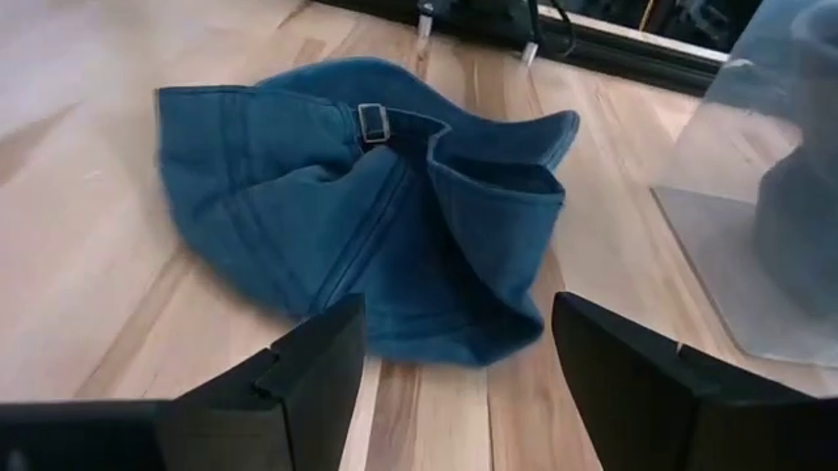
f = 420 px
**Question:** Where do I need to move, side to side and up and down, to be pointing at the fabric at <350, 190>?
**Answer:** Shift it 4.5 cm to the left and 0.8 cm up.

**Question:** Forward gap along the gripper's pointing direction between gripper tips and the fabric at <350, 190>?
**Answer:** 8.9 cm.

